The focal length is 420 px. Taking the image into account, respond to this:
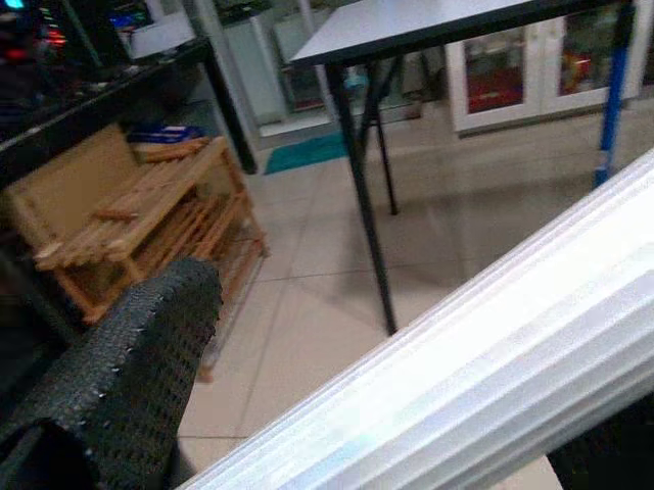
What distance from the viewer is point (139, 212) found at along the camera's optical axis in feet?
3.177

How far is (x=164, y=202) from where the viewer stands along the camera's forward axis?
100.8 cm

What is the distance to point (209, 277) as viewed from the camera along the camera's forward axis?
0.302ft

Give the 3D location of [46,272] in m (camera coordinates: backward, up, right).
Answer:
(-0.986, -0.083, -0.682)

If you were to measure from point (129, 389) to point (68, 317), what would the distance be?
1151 mm

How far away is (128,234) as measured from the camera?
0.904m

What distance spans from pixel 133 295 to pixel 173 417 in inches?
0.91

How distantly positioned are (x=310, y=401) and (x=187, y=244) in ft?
4.201

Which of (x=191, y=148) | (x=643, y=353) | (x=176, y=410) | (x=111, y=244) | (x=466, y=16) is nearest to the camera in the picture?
(x=643, y=353)

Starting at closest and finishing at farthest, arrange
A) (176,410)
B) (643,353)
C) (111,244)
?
(643,353), (176,410), (111,244)

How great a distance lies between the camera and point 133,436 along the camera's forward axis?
6.1 cm

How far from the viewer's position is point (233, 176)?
134.9 cm

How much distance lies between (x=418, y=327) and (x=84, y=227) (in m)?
1.138

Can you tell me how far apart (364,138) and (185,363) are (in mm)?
849

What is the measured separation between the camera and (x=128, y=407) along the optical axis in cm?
6.0

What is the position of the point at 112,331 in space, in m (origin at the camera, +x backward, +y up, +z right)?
(-0.065, -0.015, -0.034)

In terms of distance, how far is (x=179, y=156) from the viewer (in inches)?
49.43

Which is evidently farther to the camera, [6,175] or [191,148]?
[191,148]

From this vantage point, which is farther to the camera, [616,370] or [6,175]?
[6,175]

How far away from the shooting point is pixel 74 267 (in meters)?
1.040

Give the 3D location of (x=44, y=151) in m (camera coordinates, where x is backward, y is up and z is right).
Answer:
(-1.034, 0.220, -0.720)

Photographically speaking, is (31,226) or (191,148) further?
(191,148)

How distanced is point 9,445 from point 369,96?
0.874 metres
